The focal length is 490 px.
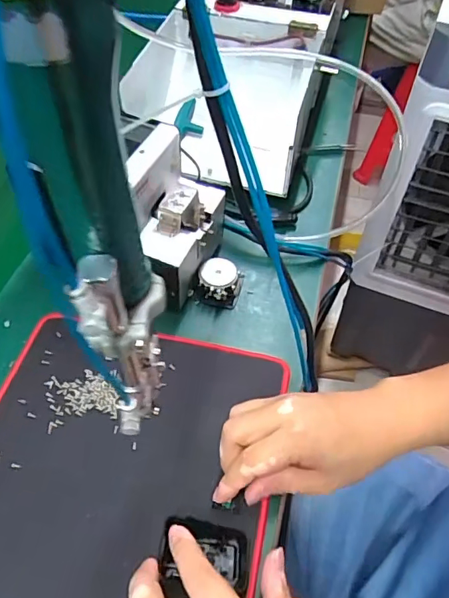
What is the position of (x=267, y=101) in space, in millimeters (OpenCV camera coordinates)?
(65, -301, 730)

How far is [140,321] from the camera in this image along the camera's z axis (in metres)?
0.242

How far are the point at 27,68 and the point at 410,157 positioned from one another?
29.17 inches

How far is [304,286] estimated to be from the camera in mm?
580

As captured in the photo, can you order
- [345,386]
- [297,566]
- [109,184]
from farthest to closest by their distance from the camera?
[345,386] → [297,566] → [109,184]

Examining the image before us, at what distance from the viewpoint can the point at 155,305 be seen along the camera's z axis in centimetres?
25.2

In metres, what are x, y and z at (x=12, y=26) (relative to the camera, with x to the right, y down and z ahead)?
(-0.061, -0.078, 0.136)

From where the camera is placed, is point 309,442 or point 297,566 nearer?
point 309,442

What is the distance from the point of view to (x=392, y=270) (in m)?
0.976

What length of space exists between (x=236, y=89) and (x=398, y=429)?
53.5 centimetres

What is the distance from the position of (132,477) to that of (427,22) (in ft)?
4.879

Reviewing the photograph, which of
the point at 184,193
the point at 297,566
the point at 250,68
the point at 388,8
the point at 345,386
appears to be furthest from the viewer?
the point at 388,8

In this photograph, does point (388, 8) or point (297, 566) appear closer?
point (297, 566)

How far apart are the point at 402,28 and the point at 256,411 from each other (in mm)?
1407

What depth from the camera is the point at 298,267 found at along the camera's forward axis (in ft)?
1.918

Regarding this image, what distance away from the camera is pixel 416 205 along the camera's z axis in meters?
0.849

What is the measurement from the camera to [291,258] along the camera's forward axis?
582mm

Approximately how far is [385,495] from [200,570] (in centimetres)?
27.4

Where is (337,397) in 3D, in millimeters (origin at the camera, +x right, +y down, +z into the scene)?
(92, 80, 401)

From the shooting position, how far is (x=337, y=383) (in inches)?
50.16

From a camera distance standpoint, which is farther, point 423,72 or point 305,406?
point 423,72

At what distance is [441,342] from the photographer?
1039 mm

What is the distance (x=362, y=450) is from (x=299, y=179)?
1.311 feet
